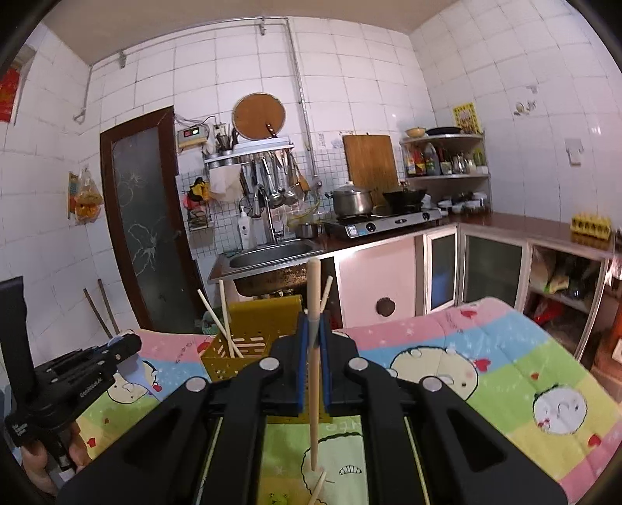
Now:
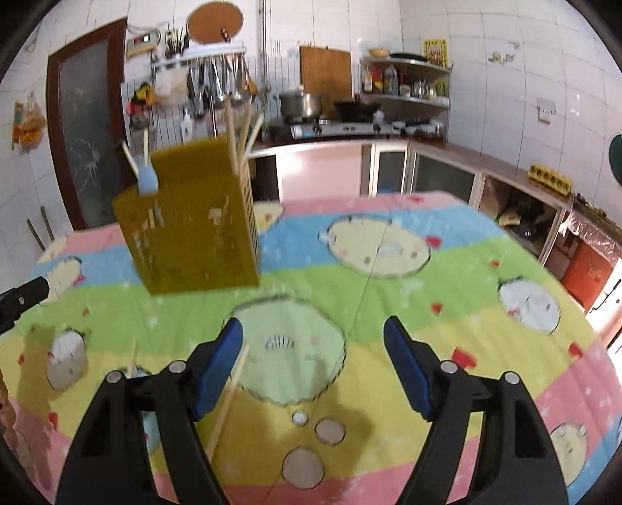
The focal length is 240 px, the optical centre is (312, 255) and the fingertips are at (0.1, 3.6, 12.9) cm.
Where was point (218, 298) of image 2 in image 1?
[296, 430]
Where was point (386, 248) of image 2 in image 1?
[441, 377]
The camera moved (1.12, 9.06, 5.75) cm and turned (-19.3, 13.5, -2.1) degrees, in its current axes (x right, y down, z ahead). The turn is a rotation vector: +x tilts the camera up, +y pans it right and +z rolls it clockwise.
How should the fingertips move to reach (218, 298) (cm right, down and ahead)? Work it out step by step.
Match in image 1: (296, 430)
Lens distortion: too large to triangulate
Depth ≈ 25.1 cm
Right of the camera ≈ -10.5 cm
Down from the camera ≈ 4.8 cm
Offset = (right, down, depth) - fingertips = (-10.5, 4.8, 25.1) - (0.1, 3.6, 12.9) = (-10.6, 1.2, 12.2) cm
Between the fingers? no
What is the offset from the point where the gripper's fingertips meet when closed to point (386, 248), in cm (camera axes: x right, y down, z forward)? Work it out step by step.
Match in image 1: (441, 377)
Lens distortion: too large to triangulate
Depth ≈ 31.2 cm
Right of the camera ≈ 10.0 cm
Down from the camera ≈ -0.9 cm
Offset = (right, down, depth) - fingertips = (10.0, -0.9, 31.2) - (0.1, 3.6, 12.9) = (9.9, -4.5, 18.3) cm
Between the fingers? no
